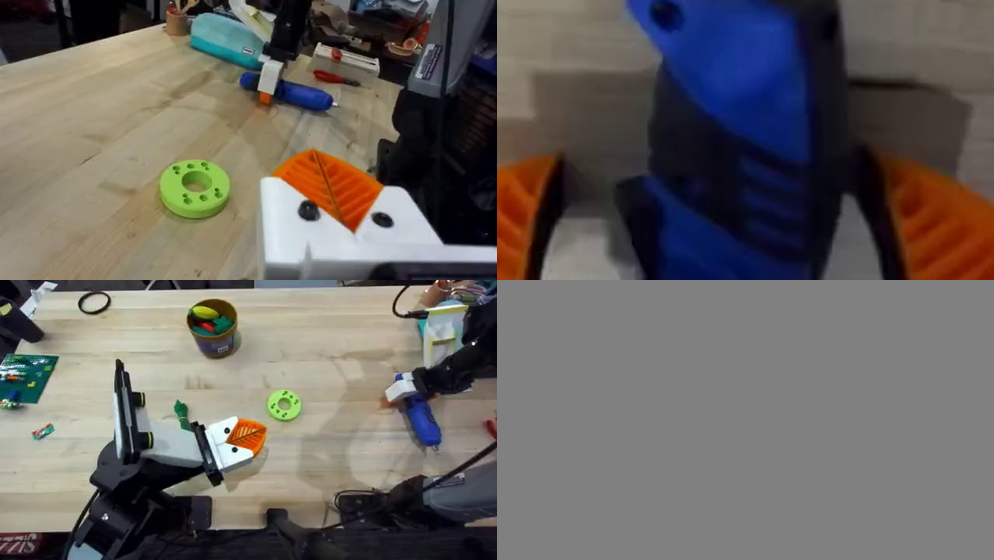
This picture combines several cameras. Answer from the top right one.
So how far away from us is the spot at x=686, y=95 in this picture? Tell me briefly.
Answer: In this image, the depth of the spot at x=686, y=95 is roughly 16.3cm.
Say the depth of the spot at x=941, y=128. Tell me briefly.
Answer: From the viewpoint of this photo, the spot at x=941, y=128 is 17.8cm away.
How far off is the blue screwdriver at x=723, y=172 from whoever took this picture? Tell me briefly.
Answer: The camera is separated from the blue screwdriver at x=723, y=172 by 16.6cm.
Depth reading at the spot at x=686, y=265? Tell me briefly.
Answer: Looking through the camera, the spot at x=686, y=265 is about 17.5cm away.
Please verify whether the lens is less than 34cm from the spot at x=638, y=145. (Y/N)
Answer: Y
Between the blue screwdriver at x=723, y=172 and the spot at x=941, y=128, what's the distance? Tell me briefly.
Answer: The distance from the blue screwdriver at x=723, y=172 to the spot at x=941, y=128 is 5.6cm.
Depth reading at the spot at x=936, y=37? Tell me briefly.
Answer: Relative to the camera, the spot at x=936, y=37 sits at a depth of 16.3cm.
